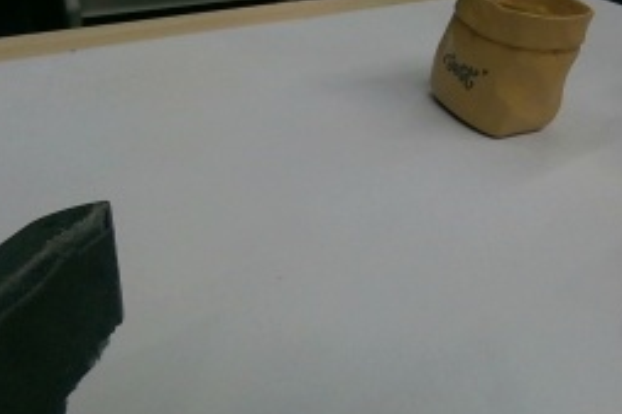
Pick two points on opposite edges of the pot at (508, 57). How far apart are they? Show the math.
Physical size ≈ 7.4 cm
Opposite edges: (452, 18), (571, 63)
Size in the image = √((571 - 452)² + (63 - 18)²) = 127 px
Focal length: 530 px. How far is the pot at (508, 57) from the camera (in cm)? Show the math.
Depth = focal length × physical size / size in the image = 530 × 7.4 / 127 = 30.9 cm
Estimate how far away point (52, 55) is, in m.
0.357
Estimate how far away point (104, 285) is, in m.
0.079
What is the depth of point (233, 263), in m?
0.222
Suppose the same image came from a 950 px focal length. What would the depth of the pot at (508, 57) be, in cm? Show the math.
Depth = focal length × physical size / size in the image = 950 × 7.4 / 127 = 55.4 cm
